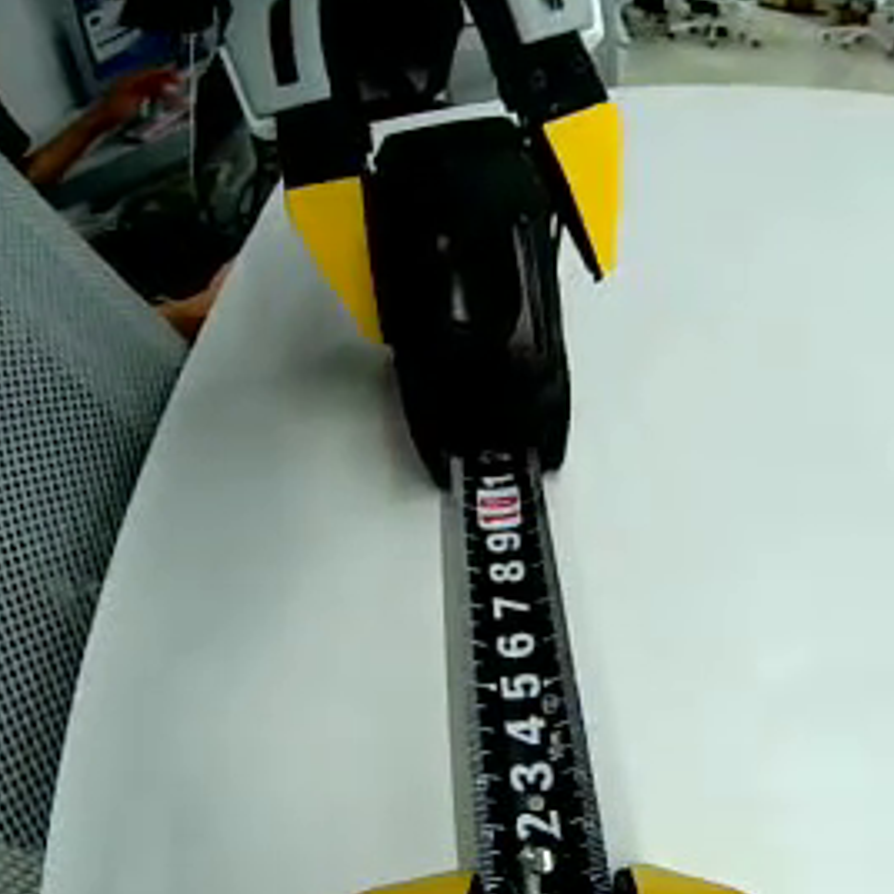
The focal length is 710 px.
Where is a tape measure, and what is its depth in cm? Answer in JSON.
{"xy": [538, 852], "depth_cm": 11.6}
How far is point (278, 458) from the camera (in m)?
0.21
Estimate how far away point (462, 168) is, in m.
0.16
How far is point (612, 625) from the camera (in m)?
0.17
